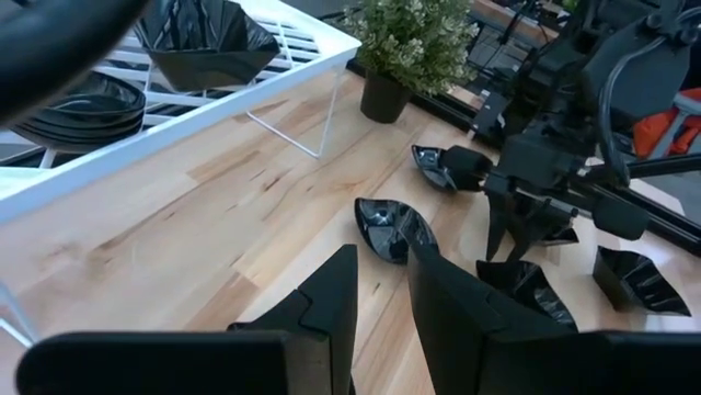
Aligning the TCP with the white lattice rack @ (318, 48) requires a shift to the left.
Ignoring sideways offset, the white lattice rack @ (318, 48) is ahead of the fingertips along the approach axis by 283 mm.
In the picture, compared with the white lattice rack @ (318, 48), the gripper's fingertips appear lower.
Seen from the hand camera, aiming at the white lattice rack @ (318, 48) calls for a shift up.
